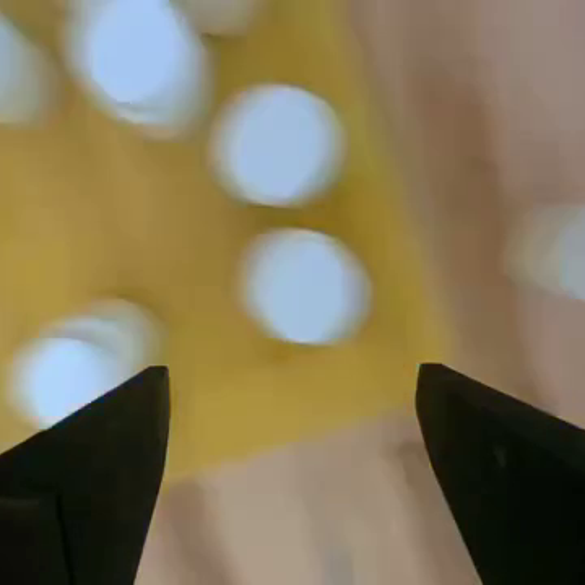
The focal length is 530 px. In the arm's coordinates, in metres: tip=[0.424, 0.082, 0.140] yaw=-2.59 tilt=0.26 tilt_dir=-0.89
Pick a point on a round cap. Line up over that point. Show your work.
Round cap: pixel (306, 286)
Spot straight below the gripper: (288, 336)
Gap right in the picture ~ 0.006 m
Gap up in the picture ~ 0.017 m
Picture right, in the arm's axes = (cos(yaw), sin(yaw)) = (cos(-2.59), sin(-2.59)) = (-0.852, -0.524)
Picture up, in the arm's axes = (-sin(yaw), cos(yaw)) = (0.524, -0.852)
Move = gap right * picture right + gap up * picture up = 0.006 * (-0.852, -0.524) + 0.017 * (0.524, -0.852) = (0.004, -0.018) m
Target = tip + move = (0.424, 0.082) + (0.004, -0.018) = (0.428, 0.064) m
Length of the move = sqrt(0.004**2 + (-0.018)**2) = 0.018 m
Already lined up (within 0.02 m)? 0.018 < 0.02, so yes
